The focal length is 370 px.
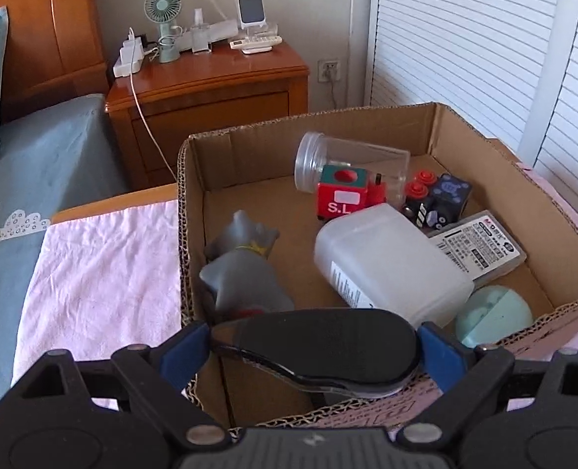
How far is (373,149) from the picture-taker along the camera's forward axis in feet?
0.956

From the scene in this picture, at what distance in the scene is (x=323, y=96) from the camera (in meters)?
1.283

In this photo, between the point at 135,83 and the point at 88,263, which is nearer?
the point at 88,263

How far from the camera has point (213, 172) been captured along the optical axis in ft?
1.062

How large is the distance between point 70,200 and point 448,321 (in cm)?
59.4

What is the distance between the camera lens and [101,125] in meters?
0.737

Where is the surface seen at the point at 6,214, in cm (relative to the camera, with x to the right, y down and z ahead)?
(-49.0, -3.7, 49.8)

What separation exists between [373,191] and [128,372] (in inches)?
8.43

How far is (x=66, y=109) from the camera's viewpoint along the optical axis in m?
0.764

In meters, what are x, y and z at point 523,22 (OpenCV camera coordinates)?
(0.428, -0.400, 0.498)

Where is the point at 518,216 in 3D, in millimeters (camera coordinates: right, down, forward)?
(183, -15, 254)

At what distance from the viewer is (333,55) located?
3.886ft

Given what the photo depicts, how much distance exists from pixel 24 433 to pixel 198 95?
2.657 ft

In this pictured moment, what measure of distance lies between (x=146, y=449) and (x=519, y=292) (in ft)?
0.878

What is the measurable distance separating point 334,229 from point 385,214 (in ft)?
0.123

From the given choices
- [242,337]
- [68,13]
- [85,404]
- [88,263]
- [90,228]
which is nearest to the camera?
[85,404]

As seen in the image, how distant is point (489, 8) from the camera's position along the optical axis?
57.1 cm

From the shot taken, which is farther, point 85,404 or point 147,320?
point 147,320

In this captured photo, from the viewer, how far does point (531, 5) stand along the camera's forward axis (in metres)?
0.460

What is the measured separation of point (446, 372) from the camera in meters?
0.109

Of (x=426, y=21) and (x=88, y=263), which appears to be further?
(x=426, y=21)

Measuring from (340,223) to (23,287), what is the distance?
1.397 ft

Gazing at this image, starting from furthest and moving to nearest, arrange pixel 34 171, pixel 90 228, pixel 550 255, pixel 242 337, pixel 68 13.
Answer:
1. pixel 68 13
2. pixel 34 171
3. pixel 90 228
4. pixel 550 255
5. pixel 242 337
